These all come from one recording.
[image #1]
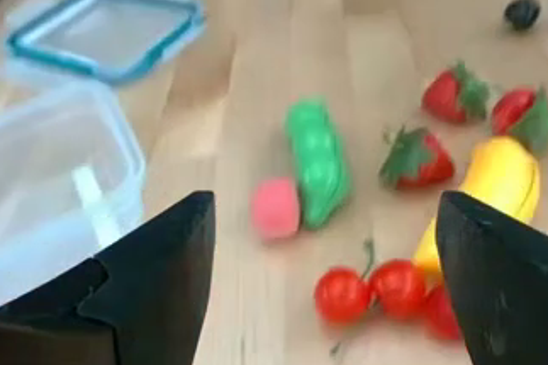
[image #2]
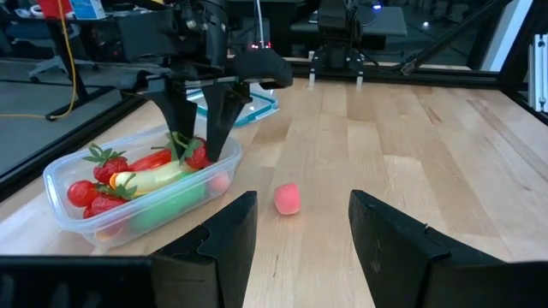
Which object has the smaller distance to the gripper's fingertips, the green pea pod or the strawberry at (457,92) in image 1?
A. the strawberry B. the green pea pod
B. the green pea pod
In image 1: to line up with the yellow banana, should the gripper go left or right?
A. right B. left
A. right
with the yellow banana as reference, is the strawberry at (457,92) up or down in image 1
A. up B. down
A. up
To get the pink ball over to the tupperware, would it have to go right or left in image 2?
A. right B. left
B. left
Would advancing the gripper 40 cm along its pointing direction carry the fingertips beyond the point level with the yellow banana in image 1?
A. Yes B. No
A. Yes
